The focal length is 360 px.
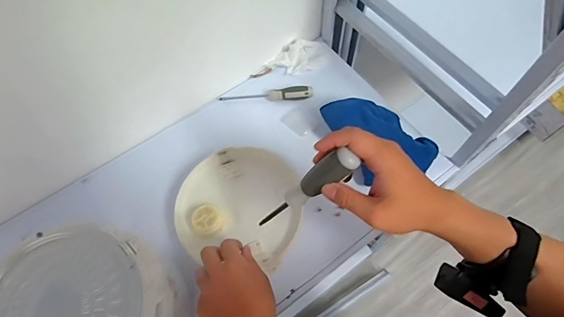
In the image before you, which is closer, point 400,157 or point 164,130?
point 400,157

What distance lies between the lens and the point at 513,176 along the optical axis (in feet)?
5.403

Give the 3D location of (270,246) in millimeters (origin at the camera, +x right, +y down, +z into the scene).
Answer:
(-18, 136, 558)

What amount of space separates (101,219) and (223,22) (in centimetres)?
43.9

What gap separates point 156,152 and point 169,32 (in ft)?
0.793

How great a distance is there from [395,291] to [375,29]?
3.561 feet

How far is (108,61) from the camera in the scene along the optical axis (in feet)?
2.257

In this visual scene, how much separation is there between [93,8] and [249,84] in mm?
315

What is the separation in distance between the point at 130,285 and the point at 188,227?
183 millimetres

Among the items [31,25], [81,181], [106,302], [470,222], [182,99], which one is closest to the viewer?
[470,222]

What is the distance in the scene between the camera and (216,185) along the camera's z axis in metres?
0.610

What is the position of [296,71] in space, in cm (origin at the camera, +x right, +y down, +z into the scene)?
(3.1, -18.5, 76.0)

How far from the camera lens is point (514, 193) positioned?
5.461ft

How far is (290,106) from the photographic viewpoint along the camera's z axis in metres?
0.718

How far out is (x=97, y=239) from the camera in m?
0.418

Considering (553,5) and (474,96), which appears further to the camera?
(474,96)

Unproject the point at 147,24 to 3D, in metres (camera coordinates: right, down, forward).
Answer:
(-0.263, -0.261, 0.701)

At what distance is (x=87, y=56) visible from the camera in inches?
26.14

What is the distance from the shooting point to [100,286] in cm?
41.0

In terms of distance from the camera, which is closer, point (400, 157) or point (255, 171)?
point (400, 157)

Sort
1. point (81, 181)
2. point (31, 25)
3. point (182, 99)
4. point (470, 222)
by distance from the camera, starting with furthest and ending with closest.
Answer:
1. point (182, 99)
2. point (81, 181)
3. point (31, 25)
4. point (470, 222)

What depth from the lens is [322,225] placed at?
67.0 centimetres

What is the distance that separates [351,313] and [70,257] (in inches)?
49.52
